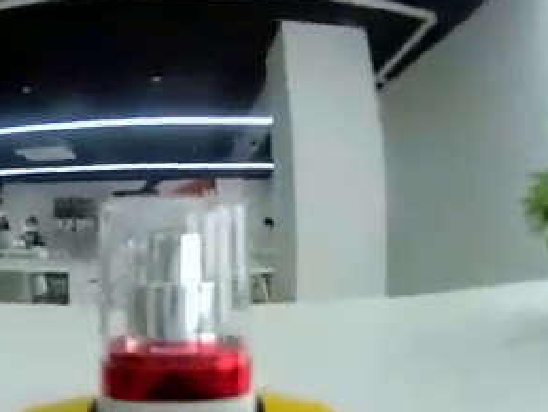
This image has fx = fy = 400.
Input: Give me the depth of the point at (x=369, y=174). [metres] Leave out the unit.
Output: 2.82
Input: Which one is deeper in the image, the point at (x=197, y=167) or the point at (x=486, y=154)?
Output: point at (x=197, y=167)
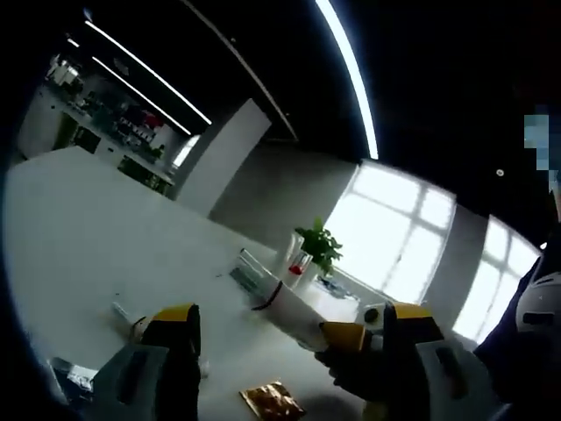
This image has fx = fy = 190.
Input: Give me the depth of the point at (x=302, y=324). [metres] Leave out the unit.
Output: 0.13
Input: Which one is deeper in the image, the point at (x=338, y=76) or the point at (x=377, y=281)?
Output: point at (x=377, y=281)
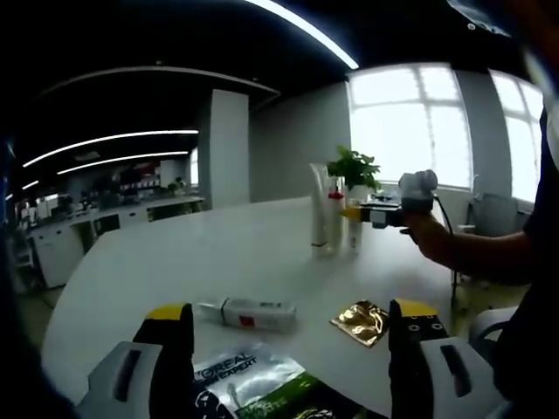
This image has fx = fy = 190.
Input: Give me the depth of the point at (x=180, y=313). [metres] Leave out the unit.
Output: 0.08
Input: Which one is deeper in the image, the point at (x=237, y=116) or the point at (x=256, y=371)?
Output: point at (x=237, y=116)
